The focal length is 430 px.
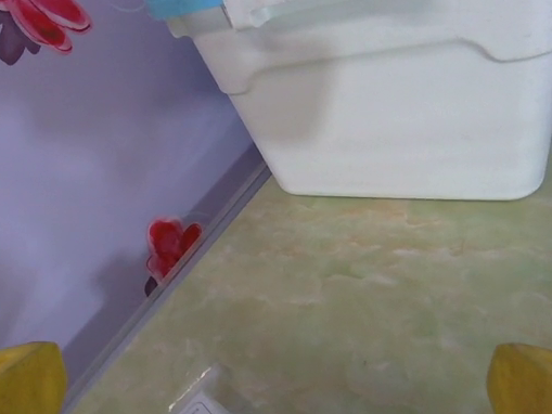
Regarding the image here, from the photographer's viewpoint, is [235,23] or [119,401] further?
[119,401]

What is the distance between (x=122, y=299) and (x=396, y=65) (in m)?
0.29

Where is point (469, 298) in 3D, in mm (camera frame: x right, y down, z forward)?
(105, 50, 232)

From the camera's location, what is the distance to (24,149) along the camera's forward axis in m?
0.29

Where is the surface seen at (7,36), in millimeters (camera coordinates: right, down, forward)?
(-176, -112, 273)

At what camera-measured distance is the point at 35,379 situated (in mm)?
84

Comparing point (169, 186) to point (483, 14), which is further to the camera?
point (169, 186)

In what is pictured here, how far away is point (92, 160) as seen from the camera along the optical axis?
0.33 metres

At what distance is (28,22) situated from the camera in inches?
11.11

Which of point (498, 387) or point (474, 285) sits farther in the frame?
point (474, 285)

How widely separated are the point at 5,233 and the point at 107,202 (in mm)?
78

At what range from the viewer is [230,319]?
278mm

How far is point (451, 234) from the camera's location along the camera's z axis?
0.27 metres

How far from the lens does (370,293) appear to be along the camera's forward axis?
0.840 ft

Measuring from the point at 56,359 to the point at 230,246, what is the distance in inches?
9.46

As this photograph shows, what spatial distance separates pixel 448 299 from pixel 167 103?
10.96 inches

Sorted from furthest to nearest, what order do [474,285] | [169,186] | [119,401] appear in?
1. [169,186]
2. [119,401]
3. [474,285]

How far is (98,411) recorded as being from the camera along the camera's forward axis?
0.26 m

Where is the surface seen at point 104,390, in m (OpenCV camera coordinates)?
(-0.109, 0.117, 0.269)

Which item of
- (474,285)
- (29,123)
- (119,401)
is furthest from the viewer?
(29,123)

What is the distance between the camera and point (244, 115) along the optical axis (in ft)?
0.97

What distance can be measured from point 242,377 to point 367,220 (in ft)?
0.44

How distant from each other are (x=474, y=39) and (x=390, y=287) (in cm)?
14.0
